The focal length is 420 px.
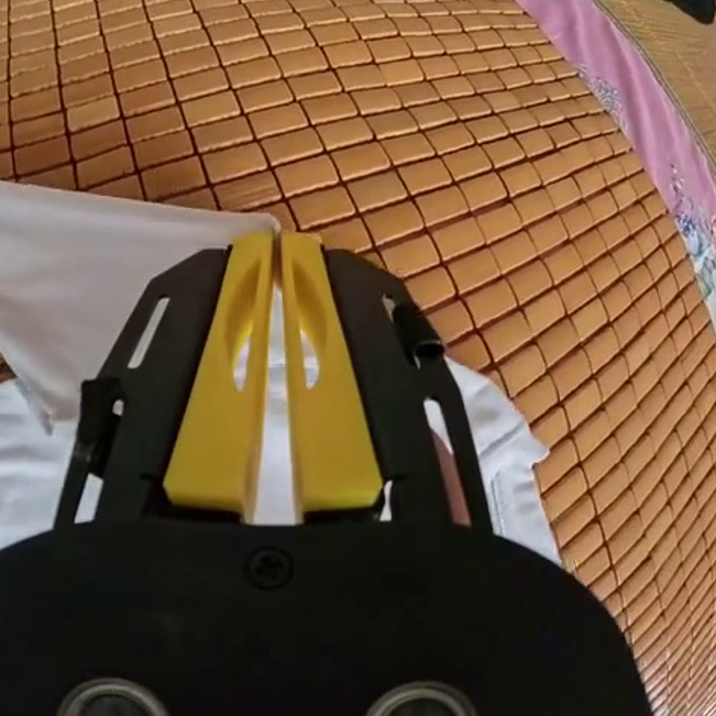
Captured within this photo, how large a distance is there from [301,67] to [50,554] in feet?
0.943

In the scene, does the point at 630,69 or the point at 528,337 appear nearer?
the point at 528,337

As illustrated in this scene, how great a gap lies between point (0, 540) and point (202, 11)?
0.353 meters

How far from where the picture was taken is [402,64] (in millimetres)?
259

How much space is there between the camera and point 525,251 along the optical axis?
0.261 m

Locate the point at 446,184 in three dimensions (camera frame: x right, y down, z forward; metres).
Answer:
(0.059, -0.106, 0.252)

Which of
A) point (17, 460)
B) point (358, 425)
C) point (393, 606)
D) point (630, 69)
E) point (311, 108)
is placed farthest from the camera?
point (630, 69)

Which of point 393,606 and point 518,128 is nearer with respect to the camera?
point 393,606

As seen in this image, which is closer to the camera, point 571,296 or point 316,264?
point 316,264

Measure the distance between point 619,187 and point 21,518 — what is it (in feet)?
1.480

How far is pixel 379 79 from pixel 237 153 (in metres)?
0.121

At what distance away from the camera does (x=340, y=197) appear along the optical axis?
0.227m

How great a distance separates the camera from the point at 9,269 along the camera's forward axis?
0.529 ft

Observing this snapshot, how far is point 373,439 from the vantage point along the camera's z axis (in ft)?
0.242

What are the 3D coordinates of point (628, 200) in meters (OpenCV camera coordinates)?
(0.232, -0.112, 0.306)

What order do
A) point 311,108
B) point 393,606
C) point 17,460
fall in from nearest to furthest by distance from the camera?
1. point 393,606
2. point 17,460
3. point 311,108

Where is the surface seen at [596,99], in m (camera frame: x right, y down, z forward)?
(0.238, -0.219, 0.320)

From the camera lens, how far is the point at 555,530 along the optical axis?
0.802 ft

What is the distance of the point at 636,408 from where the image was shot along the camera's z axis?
277mm

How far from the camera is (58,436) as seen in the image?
166 millimetres

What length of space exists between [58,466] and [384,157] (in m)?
0.245

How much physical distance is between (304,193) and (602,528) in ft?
0.941

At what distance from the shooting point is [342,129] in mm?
234
